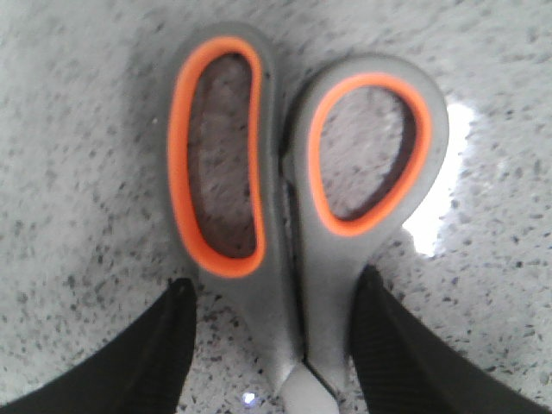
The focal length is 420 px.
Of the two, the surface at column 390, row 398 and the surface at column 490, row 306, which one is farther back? the surface at column 490, row 306
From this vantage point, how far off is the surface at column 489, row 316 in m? approx. 0.115 m
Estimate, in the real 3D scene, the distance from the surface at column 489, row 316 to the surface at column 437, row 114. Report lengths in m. approx. 0.057 m
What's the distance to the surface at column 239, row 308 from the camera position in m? approx. 0.112 m
